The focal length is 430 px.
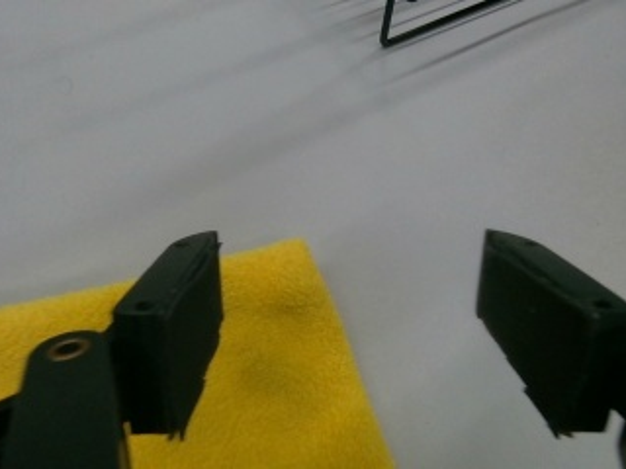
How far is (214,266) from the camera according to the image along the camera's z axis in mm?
94

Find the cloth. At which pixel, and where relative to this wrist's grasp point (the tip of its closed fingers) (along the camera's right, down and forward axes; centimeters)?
[284,372], offset (-1.8, 4.2, 4.0)

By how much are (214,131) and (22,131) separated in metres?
0.096

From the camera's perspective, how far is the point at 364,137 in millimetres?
216

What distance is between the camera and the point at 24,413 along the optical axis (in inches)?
2.08

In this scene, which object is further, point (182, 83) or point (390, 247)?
point (182, 83)

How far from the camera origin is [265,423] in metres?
0.146

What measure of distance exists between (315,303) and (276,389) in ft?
0.115

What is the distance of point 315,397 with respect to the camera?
150 mm

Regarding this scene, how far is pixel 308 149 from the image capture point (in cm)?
21.0

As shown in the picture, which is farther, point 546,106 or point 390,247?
point 546,106

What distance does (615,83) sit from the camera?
24.4 cm

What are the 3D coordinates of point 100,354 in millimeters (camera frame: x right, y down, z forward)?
(-32, 18, 64)

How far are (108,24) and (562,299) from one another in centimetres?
28.4

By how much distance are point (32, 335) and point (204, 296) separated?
0.105m

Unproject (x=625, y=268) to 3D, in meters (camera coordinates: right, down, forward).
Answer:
(0.135, 0.015, 0.183)

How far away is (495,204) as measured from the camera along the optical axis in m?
0.198

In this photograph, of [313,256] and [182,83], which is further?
[182,83]
